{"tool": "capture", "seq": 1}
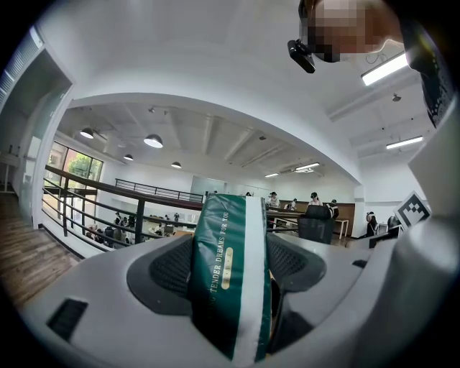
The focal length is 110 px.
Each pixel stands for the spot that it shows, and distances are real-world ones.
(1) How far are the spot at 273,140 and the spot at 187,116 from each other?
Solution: 11.0 ft.
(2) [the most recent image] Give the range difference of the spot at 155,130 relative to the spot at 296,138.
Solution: 8.7 ft.
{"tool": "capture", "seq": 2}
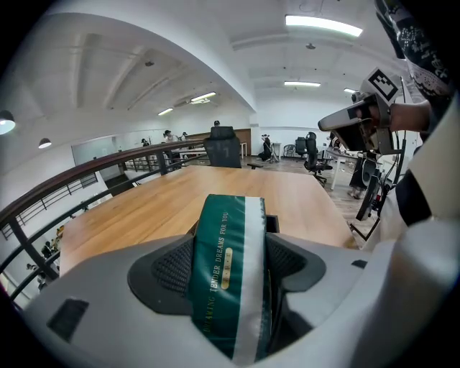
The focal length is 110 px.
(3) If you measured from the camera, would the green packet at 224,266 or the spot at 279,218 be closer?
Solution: The green packet at 224,266.
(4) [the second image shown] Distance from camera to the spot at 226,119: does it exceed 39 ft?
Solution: Nope.
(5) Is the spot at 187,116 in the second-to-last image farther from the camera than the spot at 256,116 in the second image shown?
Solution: Nope.
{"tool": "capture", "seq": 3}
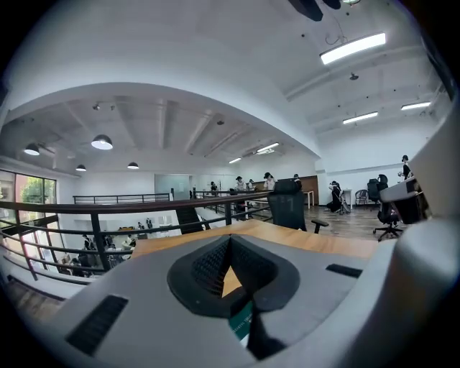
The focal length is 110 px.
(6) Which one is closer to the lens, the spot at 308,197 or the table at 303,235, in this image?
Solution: The table at 303,235.
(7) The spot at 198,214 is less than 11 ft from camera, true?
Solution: Nope.
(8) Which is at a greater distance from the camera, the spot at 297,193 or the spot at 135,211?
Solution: The spot at 297,193.
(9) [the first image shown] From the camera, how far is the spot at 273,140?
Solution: 12.8 ft.
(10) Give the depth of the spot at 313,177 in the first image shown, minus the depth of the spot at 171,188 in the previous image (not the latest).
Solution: 13.4 ft.
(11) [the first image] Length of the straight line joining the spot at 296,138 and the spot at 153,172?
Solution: 21.6 ft.
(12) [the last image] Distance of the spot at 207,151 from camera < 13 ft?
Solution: Nope.
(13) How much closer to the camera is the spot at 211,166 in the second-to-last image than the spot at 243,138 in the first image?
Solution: 11.1 ft.
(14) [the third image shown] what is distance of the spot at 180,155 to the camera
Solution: 18.7 ft.
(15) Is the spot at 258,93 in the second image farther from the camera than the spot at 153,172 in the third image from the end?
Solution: Nope.
